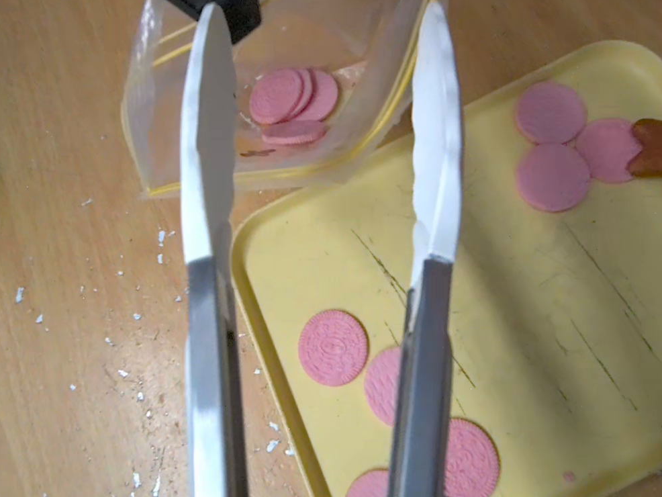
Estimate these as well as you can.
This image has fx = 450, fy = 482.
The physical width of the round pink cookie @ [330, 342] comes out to 4.2 cm.
